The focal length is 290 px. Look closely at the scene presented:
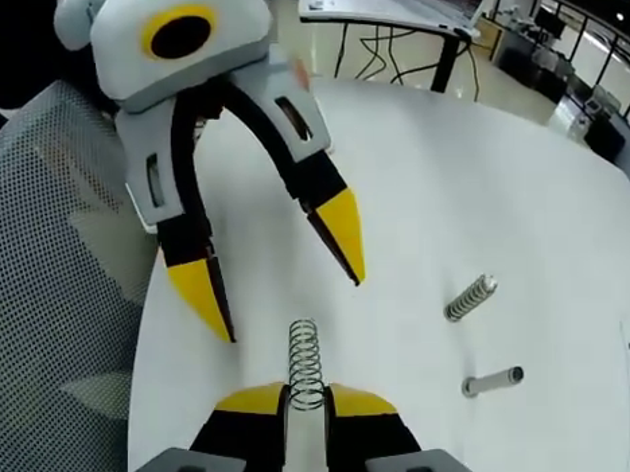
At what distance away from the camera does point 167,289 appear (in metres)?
0.207

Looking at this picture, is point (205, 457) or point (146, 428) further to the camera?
point (146, 428)

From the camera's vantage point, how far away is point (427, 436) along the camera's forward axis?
0.505ft

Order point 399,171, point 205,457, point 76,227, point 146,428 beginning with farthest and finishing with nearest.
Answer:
point 399,171 > point 76,227 > point 146,428 > point 205,457

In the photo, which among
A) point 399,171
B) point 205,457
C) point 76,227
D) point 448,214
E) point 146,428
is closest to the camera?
point 205,457

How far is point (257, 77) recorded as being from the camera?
4.30 inches

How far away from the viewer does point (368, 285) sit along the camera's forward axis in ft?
0.725

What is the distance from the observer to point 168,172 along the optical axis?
0.110m

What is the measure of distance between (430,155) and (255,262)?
25.1 cm

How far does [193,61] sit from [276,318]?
0.172 m

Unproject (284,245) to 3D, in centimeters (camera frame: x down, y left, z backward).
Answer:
(0.8, 2.5, -23.8)

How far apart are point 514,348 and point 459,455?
10.5 cm

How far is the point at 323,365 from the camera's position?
183 millimetres

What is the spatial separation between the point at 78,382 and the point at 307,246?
0.734 feet

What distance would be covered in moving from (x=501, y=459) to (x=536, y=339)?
117 mm

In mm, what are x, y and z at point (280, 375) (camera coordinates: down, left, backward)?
(95, 23, -177)

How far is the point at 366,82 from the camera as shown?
43.9 cm

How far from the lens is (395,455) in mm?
55

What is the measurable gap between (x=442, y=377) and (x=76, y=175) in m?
0.327

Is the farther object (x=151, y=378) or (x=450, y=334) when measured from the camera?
(x=450, y=334)

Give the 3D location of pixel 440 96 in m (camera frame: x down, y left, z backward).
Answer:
(-0.261, -0.232, -0.444)

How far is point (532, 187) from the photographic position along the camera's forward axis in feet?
1.065

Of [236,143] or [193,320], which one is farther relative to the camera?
[236,143]
